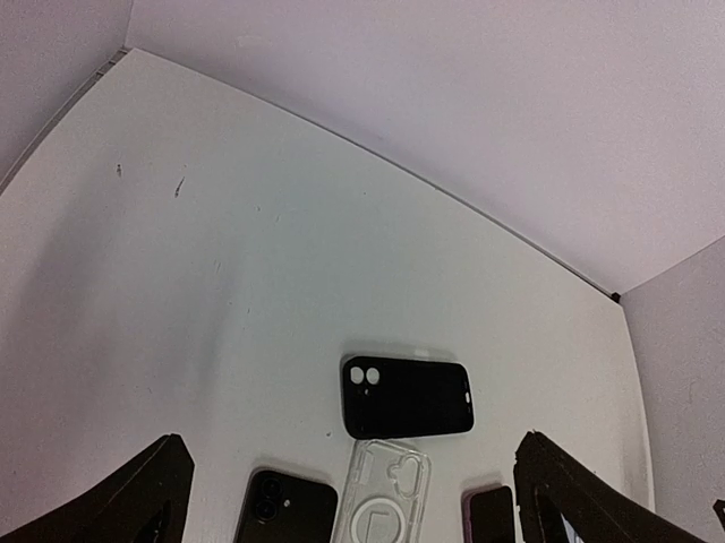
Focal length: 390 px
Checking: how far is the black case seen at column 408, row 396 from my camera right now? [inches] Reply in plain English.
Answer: Estimated at 14.0 in.
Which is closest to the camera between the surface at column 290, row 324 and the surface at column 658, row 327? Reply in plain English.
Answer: The surface at column 290, row 324 sits closer.
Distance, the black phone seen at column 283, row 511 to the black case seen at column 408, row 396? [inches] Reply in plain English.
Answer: They're about 6.4 in apart.
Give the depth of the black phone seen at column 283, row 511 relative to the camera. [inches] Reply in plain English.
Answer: It's about 9.7 in away.
